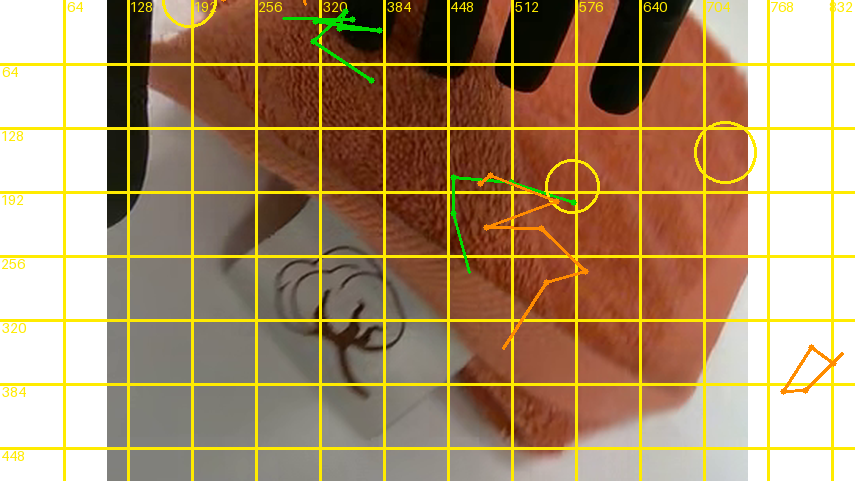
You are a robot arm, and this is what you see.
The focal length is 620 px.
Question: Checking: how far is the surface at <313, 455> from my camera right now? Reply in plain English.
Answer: The depth of the surface at <313, 455> is 7.2 inches.

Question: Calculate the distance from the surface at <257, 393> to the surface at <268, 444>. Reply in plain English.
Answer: The estimated distance from the surface at <268, 444> to the surface at <257, 393> is 0.6 inches.

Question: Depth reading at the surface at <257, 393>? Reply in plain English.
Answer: The surface at <257, 393> lies at roughly 7.3 inches from the camera.

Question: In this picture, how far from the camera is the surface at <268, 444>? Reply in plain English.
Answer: The z-distance from the camera to the surface at <268, 444> is 7.1 inches.

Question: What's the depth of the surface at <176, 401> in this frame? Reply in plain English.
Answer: The camera depth at the surface at <176, 401> is 6.9 inches.

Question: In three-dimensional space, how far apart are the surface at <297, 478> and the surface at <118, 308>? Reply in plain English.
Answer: The Euclidean distance from the surface at <297, 478> to the surface at <118, 308> measures 2.9 inches.

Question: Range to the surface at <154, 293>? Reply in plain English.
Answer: The depth of the surface at <154, 293> is 7.2 inches.

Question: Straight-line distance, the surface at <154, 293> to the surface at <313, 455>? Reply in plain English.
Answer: The surface at <154, 293> and the surface at <313, 455> sit about 2.7 inches from each other.

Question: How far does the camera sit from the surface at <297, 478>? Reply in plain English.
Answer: The camera depth at the surface at <297, 478> is 7.1 inches.

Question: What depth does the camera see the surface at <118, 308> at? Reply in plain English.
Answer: Judging by eye, the surface at <118, 308> is 7.0 inches from the camera.

